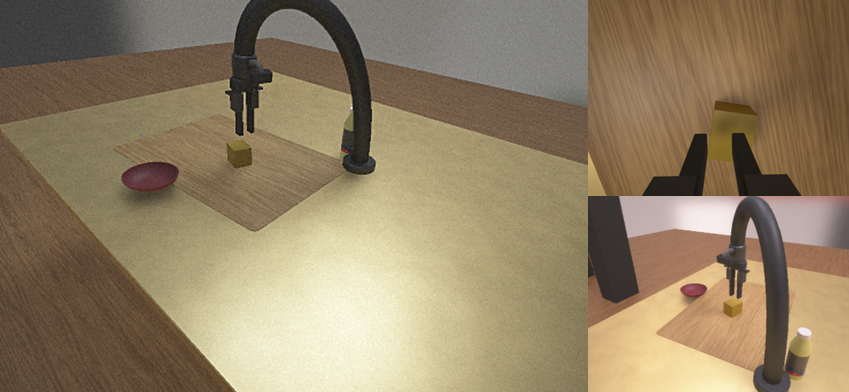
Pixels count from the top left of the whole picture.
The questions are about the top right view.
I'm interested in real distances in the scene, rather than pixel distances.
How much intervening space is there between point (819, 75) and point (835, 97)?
3.8 centimetres

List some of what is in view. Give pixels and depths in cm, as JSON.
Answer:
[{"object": "block", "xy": [728, 125], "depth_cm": 18.5}]

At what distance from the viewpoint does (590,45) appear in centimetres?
21.8

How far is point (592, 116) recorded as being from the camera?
23.5 cm

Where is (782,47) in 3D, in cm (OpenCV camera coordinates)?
(8.2, -6.6, 22.0)

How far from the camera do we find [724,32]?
21.7 cm

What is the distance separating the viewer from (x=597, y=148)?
243mm

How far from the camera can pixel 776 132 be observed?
24.1 centimetres

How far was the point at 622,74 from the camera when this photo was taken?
0.225 m

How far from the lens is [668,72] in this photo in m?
0.225

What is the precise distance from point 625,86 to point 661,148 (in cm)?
9.9

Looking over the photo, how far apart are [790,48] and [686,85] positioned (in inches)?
5.65

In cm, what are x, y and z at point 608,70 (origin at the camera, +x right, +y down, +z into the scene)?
(-14.5, -3.6, 22.4)

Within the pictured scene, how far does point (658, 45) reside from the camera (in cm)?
21.9

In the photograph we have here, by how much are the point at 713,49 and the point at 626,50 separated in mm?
112
